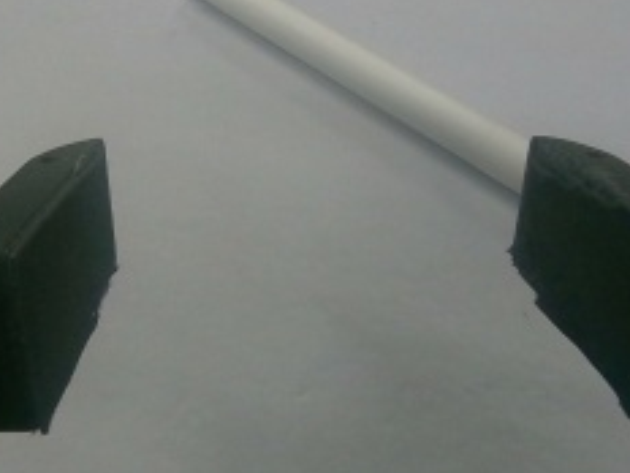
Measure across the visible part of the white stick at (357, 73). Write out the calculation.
Actual size ≈ 1.3 cm
Edge pixels: (348, 89), (370, 51)
Apparent size = sqrt((370 - 348)^2 + (89 - 51)^2) = 44 px
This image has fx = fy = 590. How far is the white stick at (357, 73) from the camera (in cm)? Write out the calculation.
Distance from the camera = focal length * actual size / apparent size = 590 * 1.3 / 44 = 17.4 cm
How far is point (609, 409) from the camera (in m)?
0.12
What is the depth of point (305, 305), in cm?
14.2
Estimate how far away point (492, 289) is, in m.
0.14
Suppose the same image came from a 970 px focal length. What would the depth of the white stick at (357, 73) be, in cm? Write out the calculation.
Distance from the camera = focal length * actual size / apparent size = 970 * 1.3 / 44 = 28.7 cm
